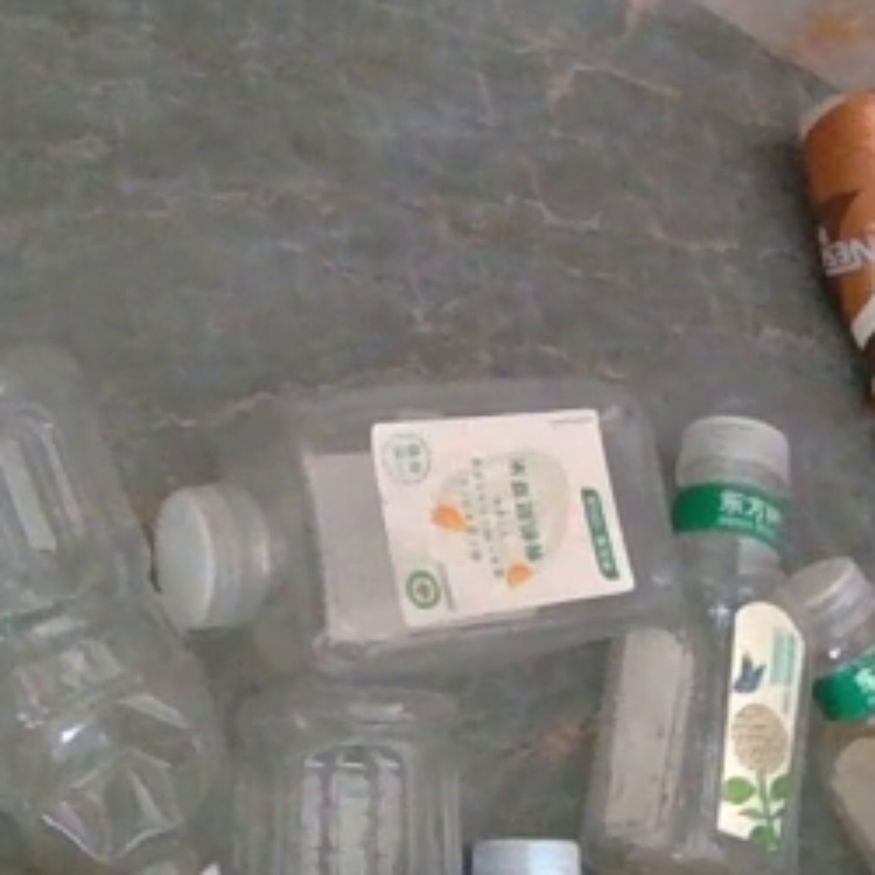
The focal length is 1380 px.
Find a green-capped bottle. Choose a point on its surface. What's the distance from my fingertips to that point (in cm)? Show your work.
Where the fingertips would meet: pixel (500, 845), depth ≈ 9.4 cm
Green-capped bottle: pixel (705, 715), depth ≈ 43.9 cm
Forward = object depth - fingertip depth = 43.9 - 9.4 = 34.5 cm
Right of the fingertips ≈ 7.0 cm
Down from the fingertips ≈ 8.7 cm
Total distance = √(forward² + right² + down²) = √(34.5² + 7.0² + 8.7²) = 36.3 cm
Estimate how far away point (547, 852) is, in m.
0.404
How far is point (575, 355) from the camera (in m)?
0.526
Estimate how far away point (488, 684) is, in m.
0.459
